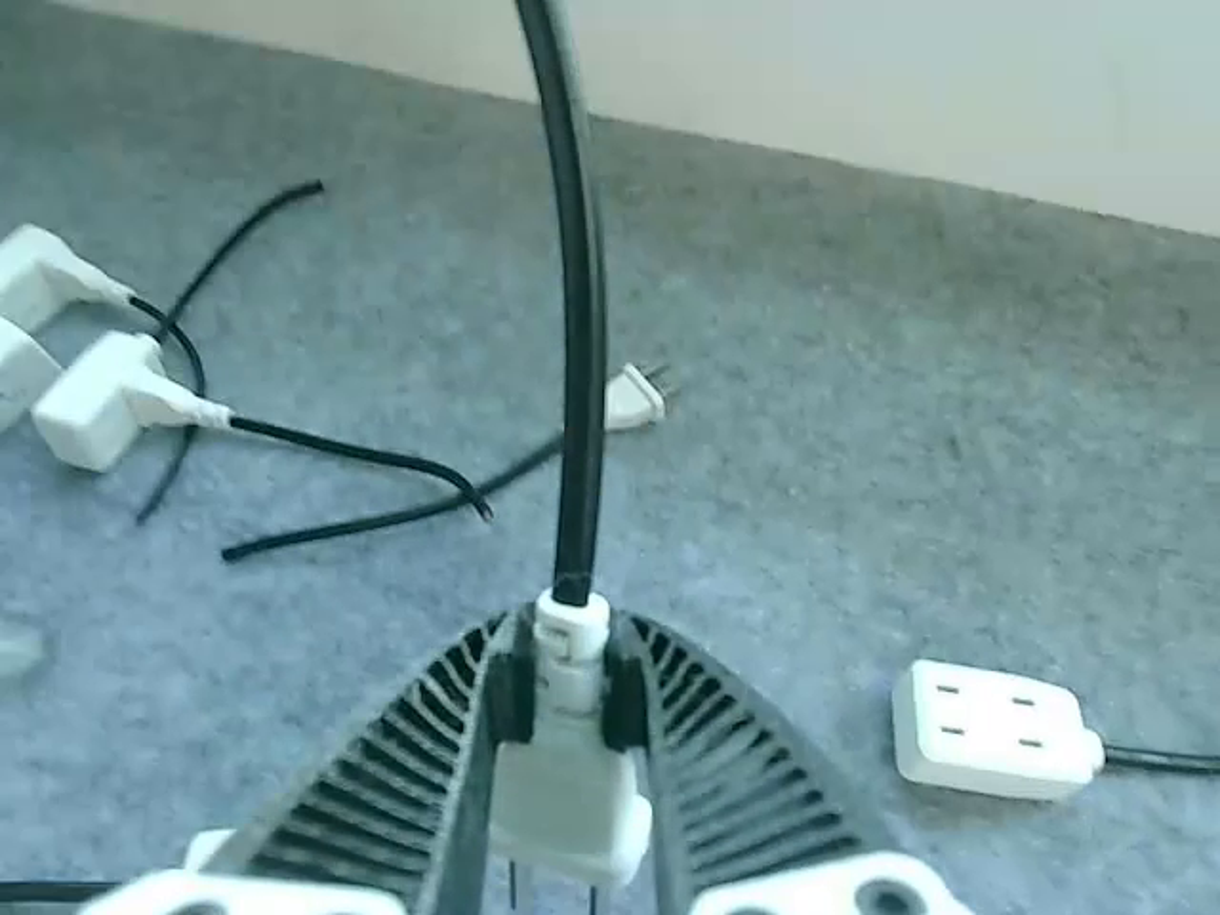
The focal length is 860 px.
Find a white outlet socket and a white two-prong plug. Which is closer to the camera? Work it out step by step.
White outlet socket: at (992, 729), depth ≈ 23.5 cm
White two-prong plug: at (567, 772), depth ≈ 12.7 cm
Depths: 12.7 < 23.5
Closer: white two-prong plug
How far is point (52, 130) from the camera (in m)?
0.47
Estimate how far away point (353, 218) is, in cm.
41.5
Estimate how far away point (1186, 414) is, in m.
0.33
